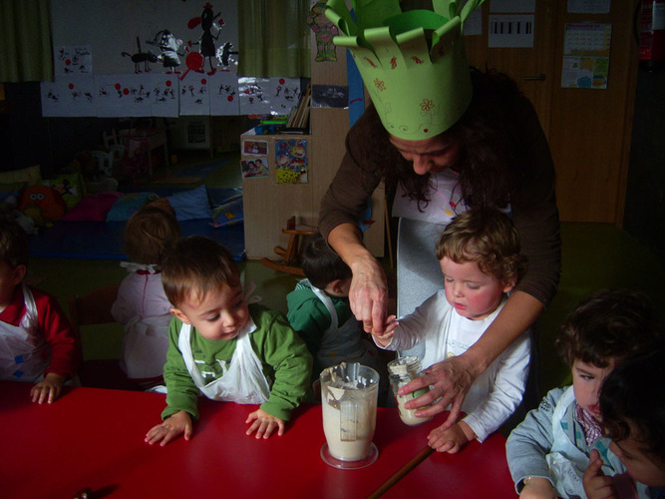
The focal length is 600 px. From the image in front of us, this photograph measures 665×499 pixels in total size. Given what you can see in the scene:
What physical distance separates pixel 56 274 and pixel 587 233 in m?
4.02

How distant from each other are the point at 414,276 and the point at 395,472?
2.59 ft

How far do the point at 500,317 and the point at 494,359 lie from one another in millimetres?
101

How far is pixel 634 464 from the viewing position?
914mm

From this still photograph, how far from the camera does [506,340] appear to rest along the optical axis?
1211 mm

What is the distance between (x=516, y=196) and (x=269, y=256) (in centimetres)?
315

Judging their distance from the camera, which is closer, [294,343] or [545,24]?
[294,343]

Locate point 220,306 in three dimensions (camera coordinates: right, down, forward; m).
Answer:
(-0.24, 0.12, 1.29)

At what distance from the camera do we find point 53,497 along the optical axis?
0.97 m

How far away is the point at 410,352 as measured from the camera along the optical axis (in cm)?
161

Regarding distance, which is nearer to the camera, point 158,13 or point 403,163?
point 403,163

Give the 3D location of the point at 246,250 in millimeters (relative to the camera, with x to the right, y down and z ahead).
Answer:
(-626, 11, 4375)

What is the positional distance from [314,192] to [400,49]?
10.2 ft

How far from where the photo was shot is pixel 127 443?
1.10 meters

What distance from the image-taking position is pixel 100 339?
3.09m

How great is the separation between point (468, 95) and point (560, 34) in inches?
162

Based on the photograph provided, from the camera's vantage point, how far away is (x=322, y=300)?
6.40 feet

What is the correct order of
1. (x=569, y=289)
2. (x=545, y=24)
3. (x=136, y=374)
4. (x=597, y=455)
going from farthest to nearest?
(x=545, y=24) > (x=569, y=289) > (x=136, y=374) > (x=597, y=455)

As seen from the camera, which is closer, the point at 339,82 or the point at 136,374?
the point at 136,374

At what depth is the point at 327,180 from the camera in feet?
13.6

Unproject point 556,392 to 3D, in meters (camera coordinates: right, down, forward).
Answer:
(0.46, 0.29, 1.22)

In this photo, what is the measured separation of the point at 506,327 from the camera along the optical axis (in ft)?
4.02

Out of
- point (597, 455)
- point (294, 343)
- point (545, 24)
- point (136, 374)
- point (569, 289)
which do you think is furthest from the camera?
point (545, 24)
